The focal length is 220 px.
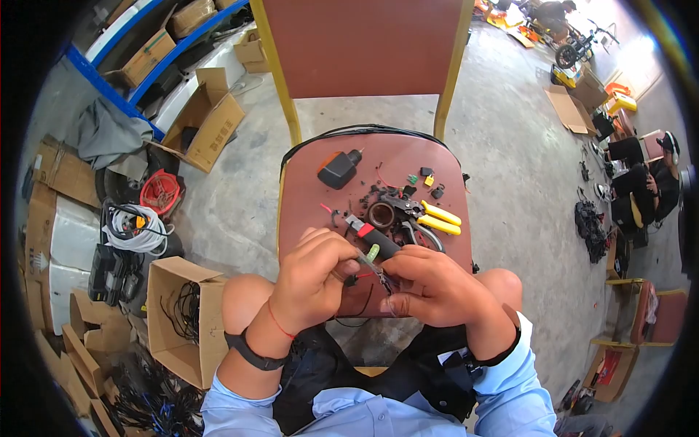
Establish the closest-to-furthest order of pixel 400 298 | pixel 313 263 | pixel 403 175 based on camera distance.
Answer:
pixel 313 263, pixel 400 298, pixel 403 175

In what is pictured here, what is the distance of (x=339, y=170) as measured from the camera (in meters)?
0.390

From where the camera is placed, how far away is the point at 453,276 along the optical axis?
213mm

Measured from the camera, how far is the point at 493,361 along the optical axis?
0.213 m

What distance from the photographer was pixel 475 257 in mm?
816

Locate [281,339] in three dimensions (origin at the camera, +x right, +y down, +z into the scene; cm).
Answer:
(-8.7, 13.8, 22.7)

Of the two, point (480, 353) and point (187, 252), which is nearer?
point (480, 353)

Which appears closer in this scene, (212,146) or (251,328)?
(251,328)

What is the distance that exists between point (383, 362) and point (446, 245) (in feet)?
2.008

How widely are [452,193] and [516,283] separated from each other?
0.222 meters

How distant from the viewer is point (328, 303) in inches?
8.29

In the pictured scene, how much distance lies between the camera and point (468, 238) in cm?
40.7

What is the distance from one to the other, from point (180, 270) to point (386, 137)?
2.505 feet

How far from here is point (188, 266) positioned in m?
0.635

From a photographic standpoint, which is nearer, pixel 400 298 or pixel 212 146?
pixel 400 298

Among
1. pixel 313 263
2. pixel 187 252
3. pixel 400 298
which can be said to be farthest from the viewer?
pixel 187 252

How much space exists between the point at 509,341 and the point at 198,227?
118.7cm

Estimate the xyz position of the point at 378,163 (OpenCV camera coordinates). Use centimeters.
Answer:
(4.8, -11.9, 44.0)

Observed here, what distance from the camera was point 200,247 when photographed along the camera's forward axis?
0.883 meters

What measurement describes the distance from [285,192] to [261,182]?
572mm

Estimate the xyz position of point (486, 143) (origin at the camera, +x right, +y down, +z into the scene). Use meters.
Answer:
(0.659, -0.395, 0.935)

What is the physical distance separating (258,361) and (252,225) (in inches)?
30.07

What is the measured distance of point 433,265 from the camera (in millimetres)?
219
